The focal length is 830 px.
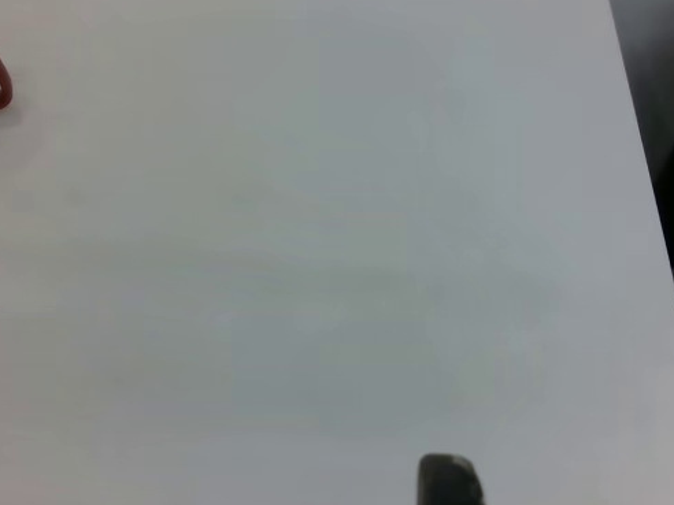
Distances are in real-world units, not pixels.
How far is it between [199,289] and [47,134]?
16.0 cm

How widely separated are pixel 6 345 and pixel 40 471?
0.08m

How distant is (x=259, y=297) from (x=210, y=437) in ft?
0.31

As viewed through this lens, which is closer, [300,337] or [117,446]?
[117,446]

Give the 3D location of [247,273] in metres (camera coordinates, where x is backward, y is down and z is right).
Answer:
(-0.527, 0.013, -0.057)

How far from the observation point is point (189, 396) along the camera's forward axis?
479 mm

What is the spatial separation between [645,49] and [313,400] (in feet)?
1.84

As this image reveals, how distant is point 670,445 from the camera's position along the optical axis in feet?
1.62

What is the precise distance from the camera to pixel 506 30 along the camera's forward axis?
2.197 ft

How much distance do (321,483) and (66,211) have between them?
241 millimetres

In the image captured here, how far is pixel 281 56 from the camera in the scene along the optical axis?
630 mm

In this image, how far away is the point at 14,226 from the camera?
527 mm

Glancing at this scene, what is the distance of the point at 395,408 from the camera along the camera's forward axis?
48.9cm

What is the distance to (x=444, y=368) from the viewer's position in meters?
0.51

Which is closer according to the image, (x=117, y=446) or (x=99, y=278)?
(x=117, y=446)

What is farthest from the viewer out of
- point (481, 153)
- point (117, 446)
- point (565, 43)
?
point (565, 43)

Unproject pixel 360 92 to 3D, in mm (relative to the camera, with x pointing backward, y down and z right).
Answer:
(-620, -118, 17)

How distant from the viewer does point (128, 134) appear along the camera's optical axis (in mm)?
576

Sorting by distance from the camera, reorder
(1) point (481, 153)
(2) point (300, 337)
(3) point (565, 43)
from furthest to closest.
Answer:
1. (3) point (565, 43)
2. (1) point (481, 153)
3. (2) point (300, 337)

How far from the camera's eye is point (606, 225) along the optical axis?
57.7cm

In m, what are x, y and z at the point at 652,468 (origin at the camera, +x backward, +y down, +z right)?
(-0.486, 0.125, 0.182)

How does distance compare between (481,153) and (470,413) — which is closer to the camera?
(470,413)

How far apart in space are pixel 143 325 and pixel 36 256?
3.28 inches
